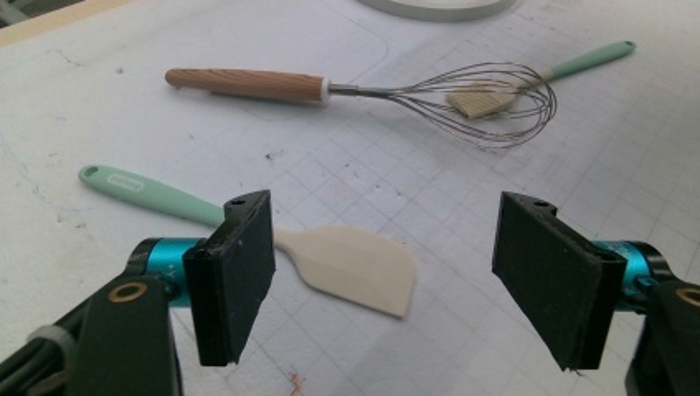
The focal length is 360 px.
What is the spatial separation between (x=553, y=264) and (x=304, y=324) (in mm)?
128

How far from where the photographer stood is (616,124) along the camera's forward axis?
0.269m

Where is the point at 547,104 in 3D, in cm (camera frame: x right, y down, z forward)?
(15.3, -7.2, 27.7)

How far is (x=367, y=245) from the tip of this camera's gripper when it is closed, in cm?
9.0

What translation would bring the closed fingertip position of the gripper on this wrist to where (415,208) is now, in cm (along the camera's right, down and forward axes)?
(3.0, 0.0, 10.5)

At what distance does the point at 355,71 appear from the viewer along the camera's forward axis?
29.1cm

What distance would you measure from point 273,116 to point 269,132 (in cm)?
1.6

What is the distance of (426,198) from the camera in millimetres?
223

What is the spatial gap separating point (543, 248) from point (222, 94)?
251mm

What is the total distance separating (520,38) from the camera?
1.077ft

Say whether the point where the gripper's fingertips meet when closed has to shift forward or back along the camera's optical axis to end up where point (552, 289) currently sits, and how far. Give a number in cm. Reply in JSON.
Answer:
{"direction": "back", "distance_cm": 3.3}

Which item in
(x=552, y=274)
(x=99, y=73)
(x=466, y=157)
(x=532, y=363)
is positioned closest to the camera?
(x=552, y=274)

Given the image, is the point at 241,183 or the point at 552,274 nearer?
the point at 552,274

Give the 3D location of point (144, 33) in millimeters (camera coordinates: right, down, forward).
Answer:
(-180, -143, 312)

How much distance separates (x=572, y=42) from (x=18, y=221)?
0.444 m

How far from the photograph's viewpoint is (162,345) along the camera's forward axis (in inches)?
2.10

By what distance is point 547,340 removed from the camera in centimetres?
8.2

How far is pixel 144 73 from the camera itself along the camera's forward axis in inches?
11.08

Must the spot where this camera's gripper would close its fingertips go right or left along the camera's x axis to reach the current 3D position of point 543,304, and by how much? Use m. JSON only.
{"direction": "right", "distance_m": 0.036}

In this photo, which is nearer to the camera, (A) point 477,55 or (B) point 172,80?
(B) point 172,80

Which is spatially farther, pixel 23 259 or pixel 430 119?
pixel 430 119

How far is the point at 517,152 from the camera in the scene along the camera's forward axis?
0.814 feet

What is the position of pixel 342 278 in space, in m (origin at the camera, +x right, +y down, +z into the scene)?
(-0.004, 0.043, 0.190)

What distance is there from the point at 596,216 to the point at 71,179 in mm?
327

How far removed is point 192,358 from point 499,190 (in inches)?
7.77

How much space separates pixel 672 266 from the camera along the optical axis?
20.4 cm

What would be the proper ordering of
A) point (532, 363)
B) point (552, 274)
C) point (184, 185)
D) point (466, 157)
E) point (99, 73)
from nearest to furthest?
point (552, 274) → point (532, 363) → point (184, 185) → point (466, 157) → point (99, 73)
